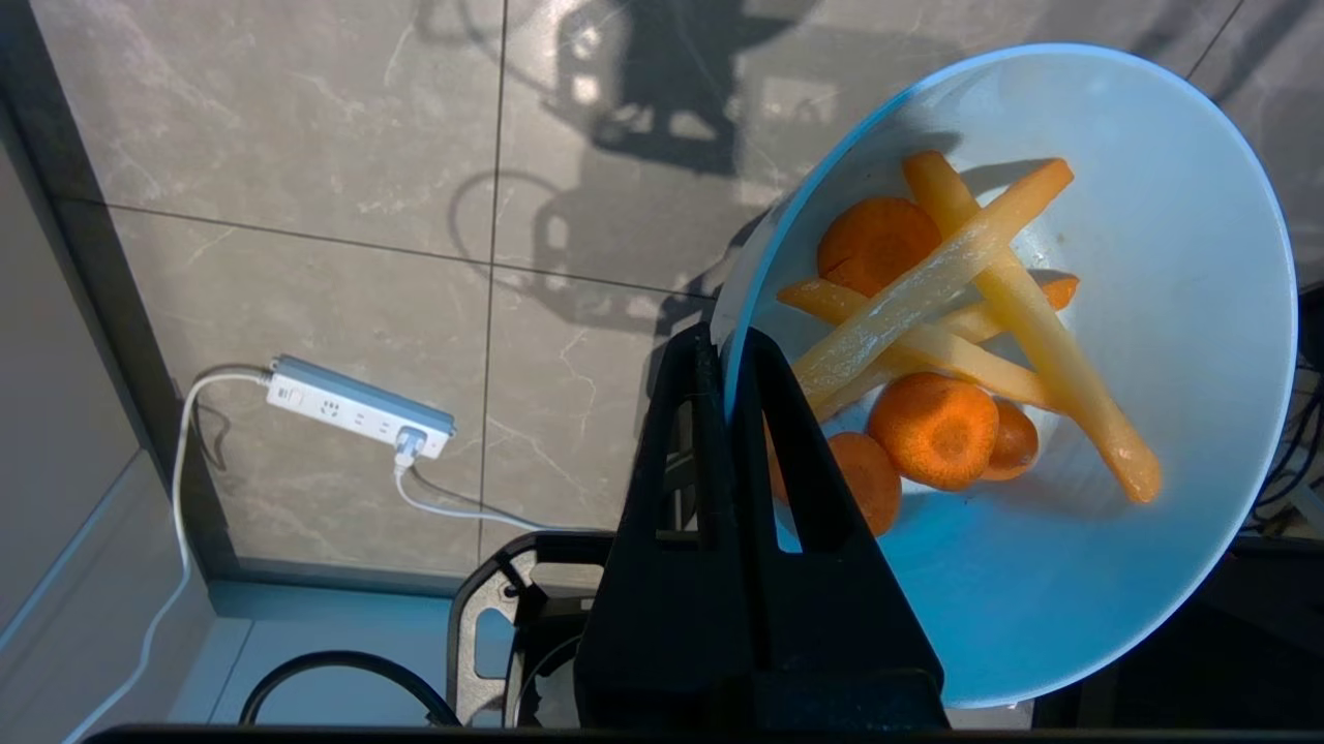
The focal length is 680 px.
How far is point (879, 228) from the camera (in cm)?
15.7
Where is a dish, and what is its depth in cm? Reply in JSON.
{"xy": [1170, 186], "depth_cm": 13.8}
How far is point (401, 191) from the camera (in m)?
0.645
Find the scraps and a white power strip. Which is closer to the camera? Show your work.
Scraps: pixel (936, 429), depth ≈ 15.6 cm
White power strip: pixel (357, 408), depth ≈ 79.4 cm
Depths: 15.6 < 79.4
Closer to the camera: scraps
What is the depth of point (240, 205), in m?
0.649
